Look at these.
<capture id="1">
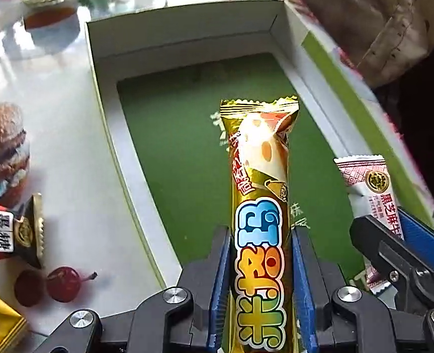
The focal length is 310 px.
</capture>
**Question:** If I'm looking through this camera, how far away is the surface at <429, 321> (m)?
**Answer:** The surface at <429, 321> sits about 0.059 meters away.

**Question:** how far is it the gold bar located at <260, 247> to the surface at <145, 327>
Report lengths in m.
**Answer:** roughly 0.051 meters

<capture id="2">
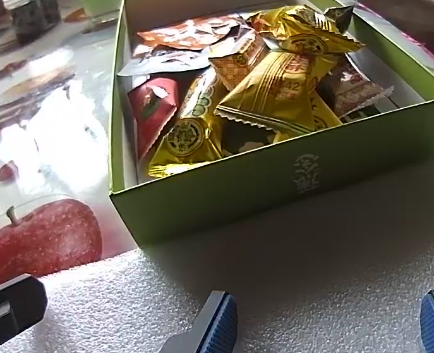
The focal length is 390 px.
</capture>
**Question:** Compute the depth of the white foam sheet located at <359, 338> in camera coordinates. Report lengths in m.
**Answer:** Roughly 0.109 meters.

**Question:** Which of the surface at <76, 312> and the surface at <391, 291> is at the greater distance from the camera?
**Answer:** The surface at <76, 312>, it's more distant.

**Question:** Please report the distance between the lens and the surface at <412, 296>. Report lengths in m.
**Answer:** Estimated at 0.113 meters.

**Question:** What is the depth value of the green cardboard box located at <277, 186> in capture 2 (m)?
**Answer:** Roughly 0.149 meters.

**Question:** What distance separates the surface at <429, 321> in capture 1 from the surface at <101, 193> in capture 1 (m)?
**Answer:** They're about 0.155 meters apart.

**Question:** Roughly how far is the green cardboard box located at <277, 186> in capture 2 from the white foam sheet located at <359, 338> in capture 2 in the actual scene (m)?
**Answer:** Roughly 0.066 meters in a straight line.

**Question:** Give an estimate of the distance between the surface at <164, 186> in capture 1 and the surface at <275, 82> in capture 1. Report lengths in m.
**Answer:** roughly 0.109 meters

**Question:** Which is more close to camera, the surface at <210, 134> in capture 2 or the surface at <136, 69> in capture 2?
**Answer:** The closer one is the surface at <210, 134> in capture 2.

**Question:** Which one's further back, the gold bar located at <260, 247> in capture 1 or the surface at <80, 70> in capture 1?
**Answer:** That's the surface at <80, 70> in capture 1.

